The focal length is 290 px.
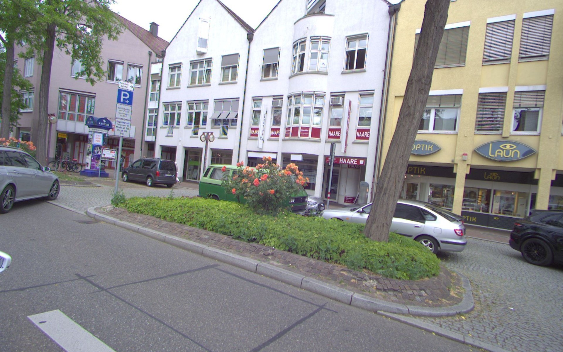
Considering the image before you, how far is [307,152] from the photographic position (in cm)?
1867

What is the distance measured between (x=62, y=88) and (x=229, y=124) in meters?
19.1

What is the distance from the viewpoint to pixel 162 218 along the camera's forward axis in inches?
278

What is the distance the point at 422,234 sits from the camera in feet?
26.5

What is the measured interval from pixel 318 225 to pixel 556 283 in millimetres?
5972

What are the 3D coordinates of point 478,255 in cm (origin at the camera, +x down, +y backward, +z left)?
(215, -899, -607)

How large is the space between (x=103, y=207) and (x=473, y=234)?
15.0 metres

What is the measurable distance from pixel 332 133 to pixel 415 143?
12784 millimetres

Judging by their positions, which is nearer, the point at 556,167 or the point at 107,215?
the point at 107,215

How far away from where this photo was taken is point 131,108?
28.6ft

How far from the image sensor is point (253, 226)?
6227mm

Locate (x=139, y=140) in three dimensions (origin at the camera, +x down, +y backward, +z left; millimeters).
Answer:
(-4365, -29921, 14834)

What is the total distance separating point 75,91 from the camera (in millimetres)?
28815

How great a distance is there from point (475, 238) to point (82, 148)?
3608cm

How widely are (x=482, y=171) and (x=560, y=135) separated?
3804 mm

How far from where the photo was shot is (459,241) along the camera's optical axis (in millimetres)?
7741

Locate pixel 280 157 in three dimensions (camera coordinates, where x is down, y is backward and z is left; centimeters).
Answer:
(-177, -2012, 15)

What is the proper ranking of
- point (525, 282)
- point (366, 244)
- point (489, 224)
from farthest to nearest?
point (489, 224), point (525, 282), point (366, 244)

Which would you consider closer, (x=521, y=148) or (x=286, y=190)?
(x=286, y=190)

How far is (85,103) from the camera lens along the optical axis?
95.2 feet

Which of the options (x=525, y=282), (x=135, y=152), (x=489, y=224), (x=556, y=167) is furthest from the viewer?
(x=135, y=152)

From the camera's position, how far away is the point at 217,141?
2323cm

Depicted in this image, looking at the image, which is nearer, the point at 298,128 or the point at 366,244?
the point at 366,244
